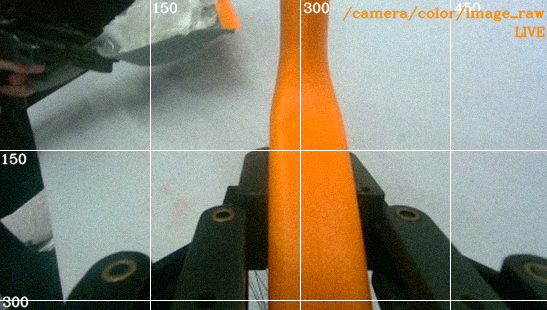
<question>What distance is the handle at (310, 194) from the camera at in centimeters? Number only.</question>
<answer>7.4</answer>
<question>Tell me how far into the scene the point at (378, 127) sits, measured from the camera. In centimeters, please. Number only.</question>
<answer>22.9</answer>
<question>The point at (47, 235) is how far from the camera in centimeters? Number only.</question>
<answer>27.0</answer>
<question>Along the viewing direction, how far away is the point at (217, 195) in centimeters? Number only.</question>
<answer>23.5</answer>
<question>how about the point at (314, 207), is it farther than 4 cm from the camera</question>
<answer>Yes.</answer>
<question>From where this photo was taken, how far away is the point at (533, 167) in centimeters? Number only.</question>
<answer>17.6</answer>
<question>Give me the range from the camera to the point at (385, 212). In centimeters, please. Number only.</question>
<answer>7.3</answer>
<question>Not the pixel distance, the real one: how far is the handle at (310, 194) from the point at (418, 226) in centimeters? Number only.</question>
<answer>2.7</answer>
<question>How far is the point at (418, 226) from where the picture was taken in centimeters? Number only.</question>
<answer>6.7</answer>
